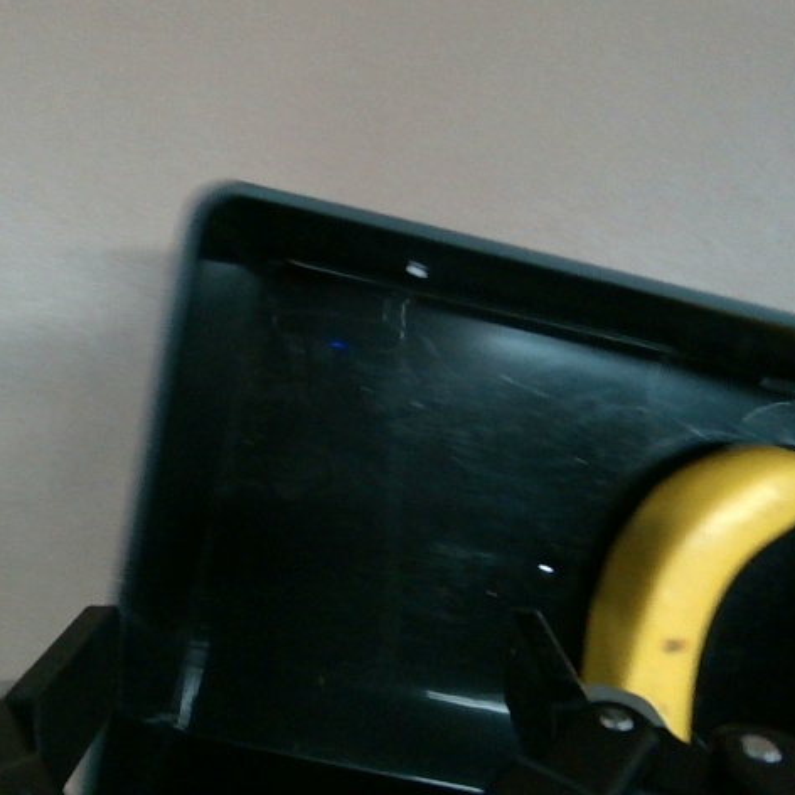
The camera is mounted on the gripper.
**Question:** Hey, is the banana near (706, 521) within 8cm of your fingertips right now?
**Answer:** no

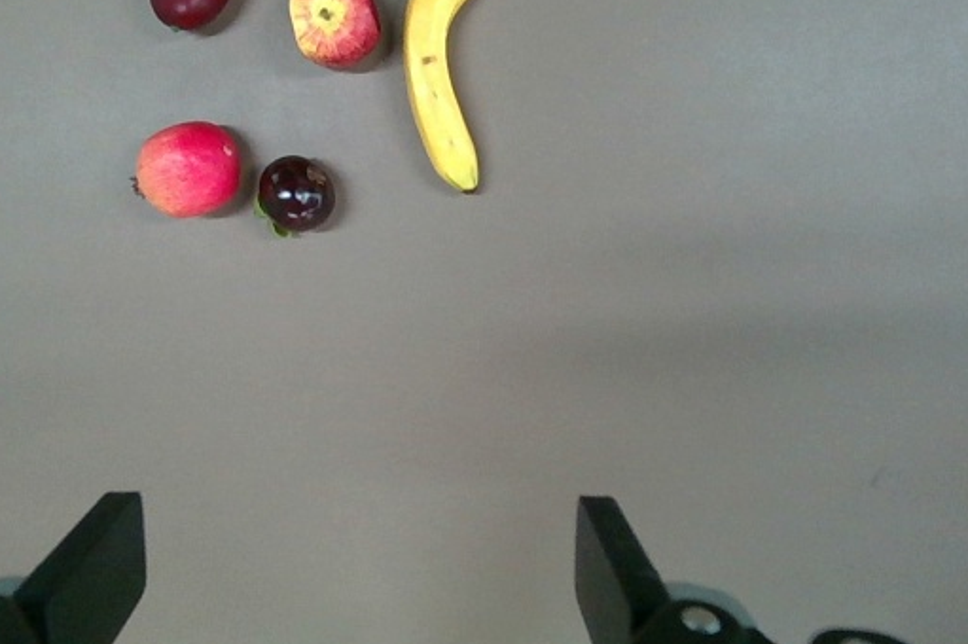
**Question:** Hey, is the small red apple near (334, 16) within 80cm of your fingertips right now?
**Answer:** yes

